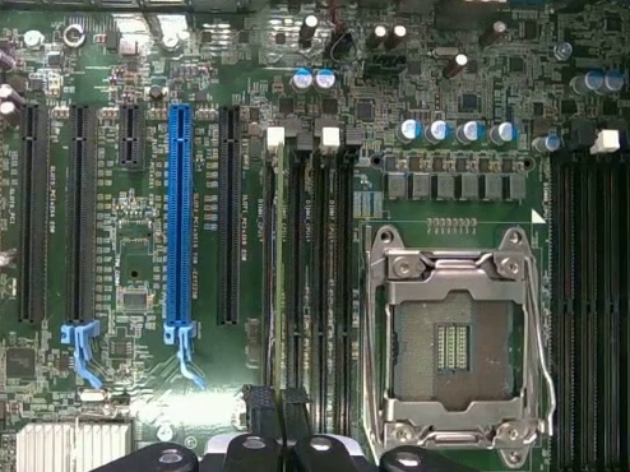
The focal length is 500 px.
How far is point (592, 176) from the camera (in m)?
0.22
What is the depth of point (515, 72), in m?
0.22
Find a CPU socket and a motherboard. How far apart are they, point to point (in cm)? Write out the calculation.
CPU socket: at (461, 379), depth ≈ 21.3 cm
Motherboard: at (163, 255), depth ≈ 21.4 cm
Offset across the image ≈ 13.7 cm
Depth offset = 21.4 − 21.3 = 0.1 cm
Distance = √(offset across the image² + depth offset²) = √(13.7² + 0.1²) = 13.7 cm
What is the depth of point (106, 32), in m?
0.21
